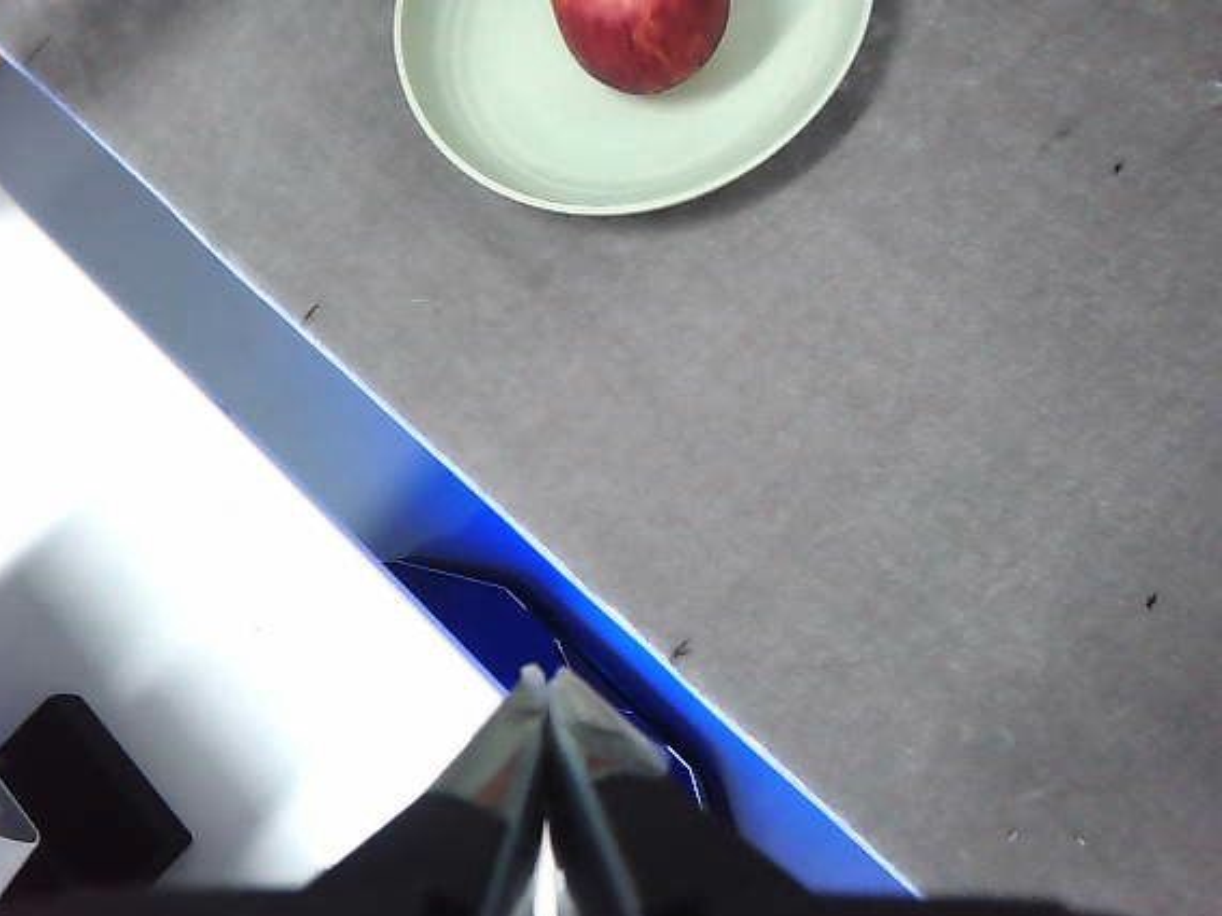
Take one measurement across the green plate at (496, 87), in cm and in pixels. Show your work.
Actual size ≈ 17.2 cm
Opposite edges: (412, 107), (820, 107)
Apparent size = 820 − 412 = 408 px
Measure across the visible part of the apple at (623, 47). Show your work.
Actual size ≈ 5.7 cm
Opposite edges: (570, 47), (714, 47)
Apparent size = 714 − 570 = 144 px
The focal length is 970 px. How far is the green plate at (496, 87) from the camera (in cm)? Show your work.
Distance = focal length × actual size ÷ apparent size = 970 × 17.2 ÷ 408 = 40.9 cm
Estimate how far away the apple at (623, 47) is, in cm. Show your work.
Distance = focal length × actual size ÷ apparent size = 970 × 5.7 ÷ 144 = 38.4 cm
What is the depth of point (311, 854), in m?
0.379
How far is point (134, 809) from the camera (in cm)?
38.5
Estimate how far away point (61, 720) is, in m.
0.400
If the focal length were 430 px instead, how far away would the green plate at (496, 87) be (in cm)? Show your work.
Distance = focal length × actual size ÷ apparent size = 430 × 17.2 ÷ 408 = 18.1 cm
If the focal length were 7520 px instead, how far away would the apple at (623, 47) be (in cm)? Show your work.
Distance = focal length × actual size ÷ apparent size = 7520 × 5.7 ÷ 144 = 297.7 cm
